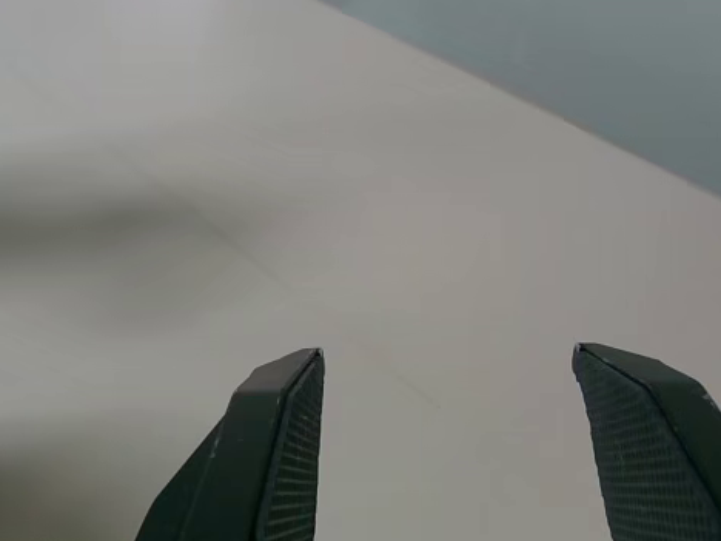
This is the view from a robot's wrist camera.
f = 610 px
closer to camera (the spot at (164, 170) vs the spot at (632, 404)) = the spot at (632, 404)
the spot at (637, 526) camera depth = 0.08 m
dist the spot at (637, 526) to the spot at (173, 535) = 0.06 m
Euclidean distance the spot at (164, 170) to the spot at (661, 469) = 0.40 m
closer: the spot at (623, 421) or the spot at (173, 535) = the spot at (173, 535)
range the spot at (655, 443) to the spot at (623, 421) = 0.01 m
distance from camera to the spot at (661, 469) = 0.07 m
